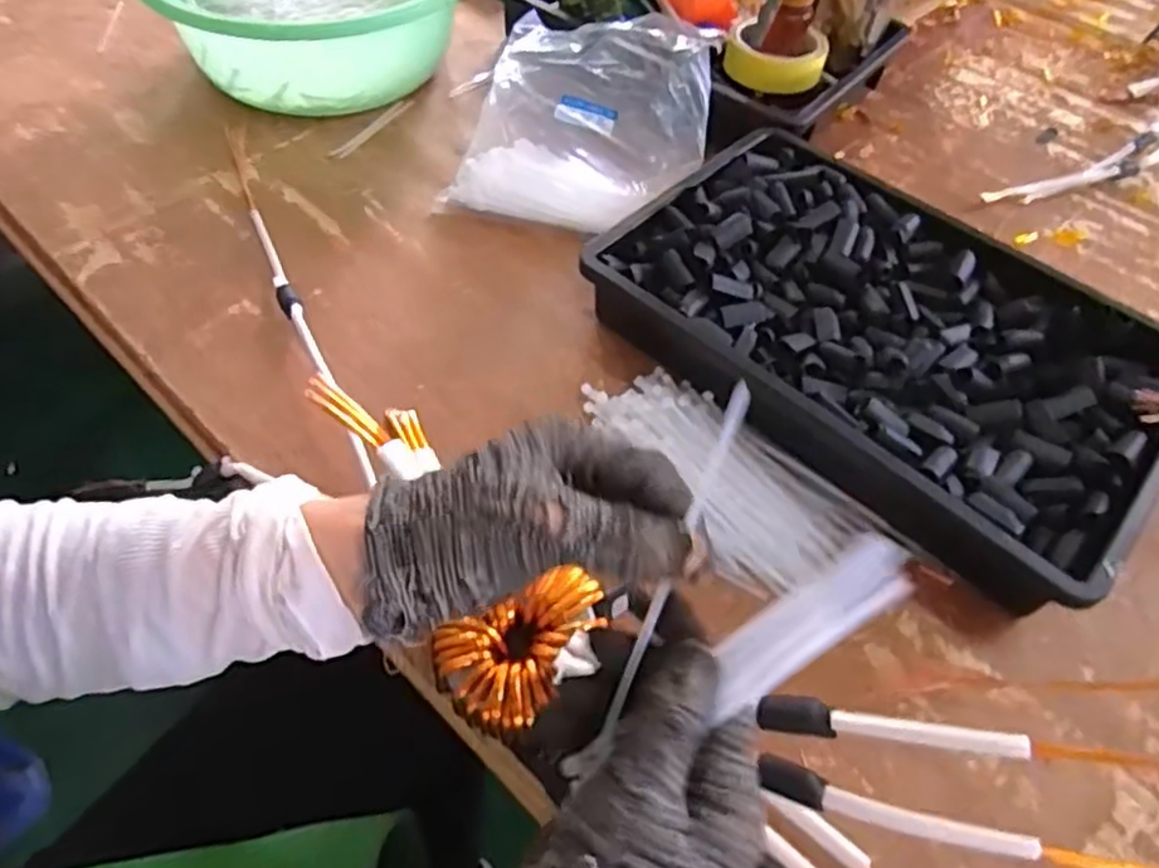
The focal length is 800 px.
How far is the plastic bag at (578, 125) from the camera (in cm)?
71.5
